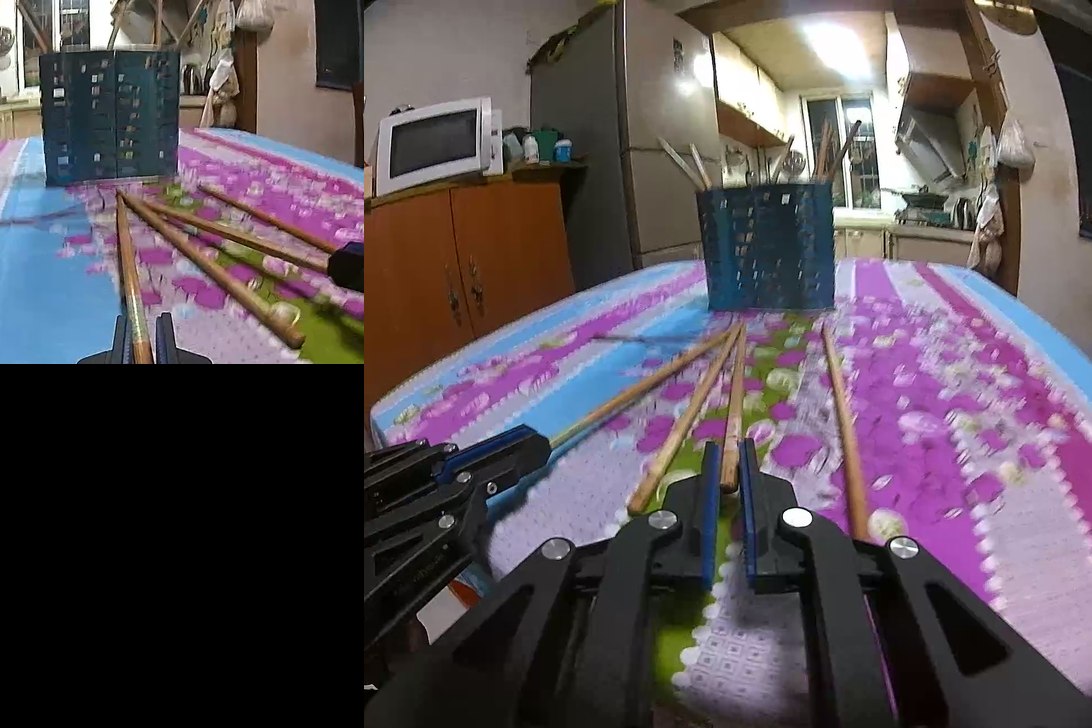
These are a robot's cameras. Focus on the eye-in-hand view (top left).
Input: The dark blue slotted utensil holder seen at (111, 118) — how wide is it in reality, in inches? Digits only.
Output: 5.6
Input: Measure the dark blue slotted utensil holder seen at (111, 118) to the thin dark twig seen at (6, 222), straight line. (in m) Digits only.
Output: 0.150
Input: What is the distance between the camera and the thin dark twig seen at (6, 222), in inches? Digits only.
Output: 10.9
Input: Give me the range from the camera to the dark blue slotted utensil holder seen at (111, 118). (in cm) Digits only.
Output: 35.3
